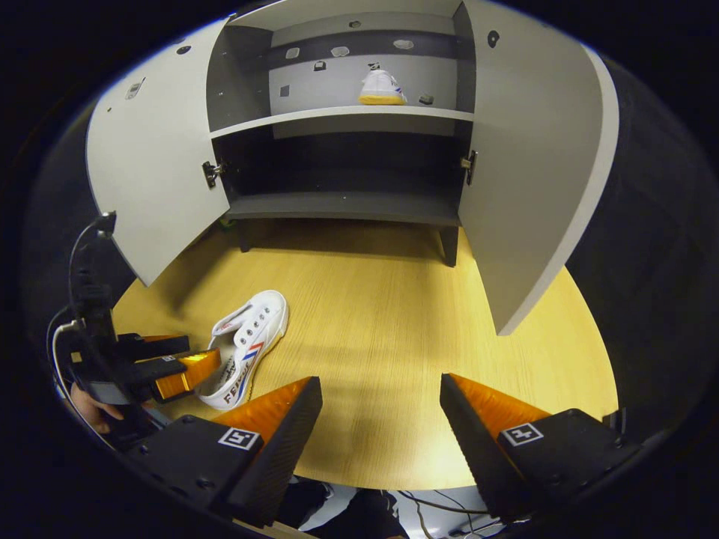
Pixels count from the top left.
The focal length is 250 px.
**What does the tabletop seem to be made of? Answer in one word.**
Wood

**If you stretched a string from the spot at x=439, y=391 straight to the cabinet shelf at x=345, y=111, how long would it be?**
about 18.7 inches

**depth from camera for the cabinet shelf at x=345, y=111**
about 11.0 inches

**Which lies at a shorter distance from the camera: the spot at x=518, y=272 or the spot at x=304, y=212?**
the spot at x=518, y=272

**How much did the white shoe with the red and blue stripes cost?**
I can't tell the shoe's price from the photo.

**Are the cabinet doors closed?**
No, they are open.

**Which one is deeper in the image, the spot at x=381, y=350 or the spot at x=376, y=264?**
the spot at x=376, y=264

